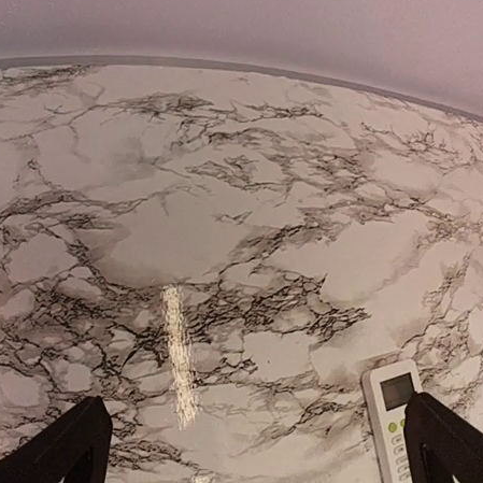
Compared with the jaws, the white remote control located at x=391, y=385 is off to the right.
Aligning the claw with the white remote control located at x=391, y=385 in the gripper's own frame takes 11.7cm right and 14.8cm down.
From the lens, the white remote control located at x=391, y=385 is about 28.0cm away.
